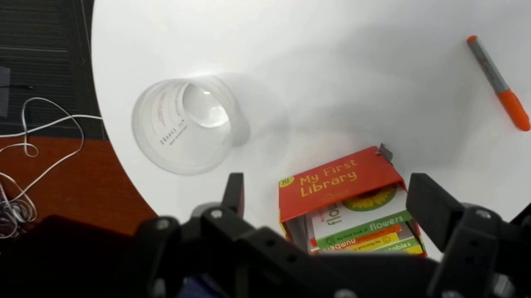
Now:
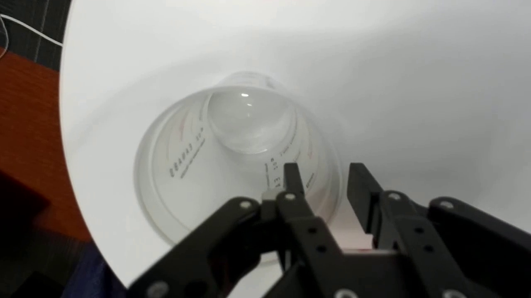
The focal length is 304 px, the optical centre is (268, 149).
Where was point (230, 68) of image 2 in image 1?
[187, 78]
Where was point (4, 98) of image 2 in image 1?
[94, 174]
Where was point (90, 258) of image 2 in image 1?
hidden
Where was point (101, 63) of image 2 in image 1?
[121, 106]
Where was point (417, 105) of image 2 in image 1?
[308, 49]
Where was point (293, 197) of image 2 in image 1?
on the gripper
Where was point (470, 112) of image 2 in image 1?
[345, 38]
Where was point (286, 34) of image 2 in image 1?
[207, 45]
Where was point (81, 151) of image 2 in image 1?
[131, 162]
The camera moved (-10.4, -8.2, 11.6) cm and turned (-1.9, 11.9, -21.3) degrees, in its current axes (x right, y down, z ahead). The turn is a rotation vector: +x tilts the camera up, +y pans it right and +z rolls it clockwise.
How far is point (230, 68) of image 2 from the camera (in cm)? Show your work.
In image 1: (187, 78)
Lens distortion: small
Corrected for the turn = (187, 78) rotated by (1.9, -11.9, 21.3) degrees = (152, 23)
Disparity in x = 152 - 230 = -78 px
Pixels from centre = 152 - 268 = -116 px
Depth = (focal length × move right - pixels from centre × move ahead) / disparity = (304 × (-10.4) - (-116) × 11.6) / (-78) = (-3161.6 - (-1345.6)) / (-78) = -1816 / (-78) = 23.3 cm
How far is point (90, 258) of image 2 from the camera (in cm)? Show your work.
In image 1: hidden, so can't triangulate
Depth by eye ≈ 46.9 cm
